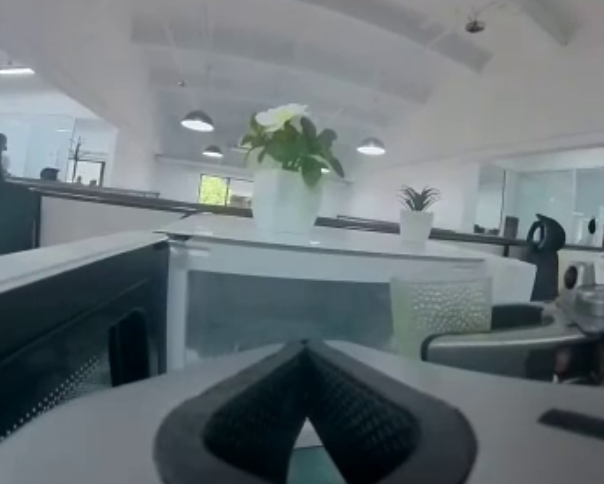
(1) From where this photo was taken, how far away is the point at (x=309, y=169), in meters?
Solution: Looks like 0.3 m.
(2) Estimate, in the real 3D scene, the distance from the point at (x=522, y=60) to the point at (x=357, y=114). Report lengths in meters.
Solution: 3.0 m or so.
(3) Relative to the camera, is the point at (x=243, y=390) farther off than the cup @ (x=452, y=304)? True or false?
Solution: False.
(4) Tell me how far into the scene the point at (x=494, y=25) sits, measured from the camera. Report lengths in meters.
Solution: It's 2.2 m away.
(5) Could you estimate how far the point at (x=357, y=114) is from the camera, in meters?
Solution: Around 4.8 m.
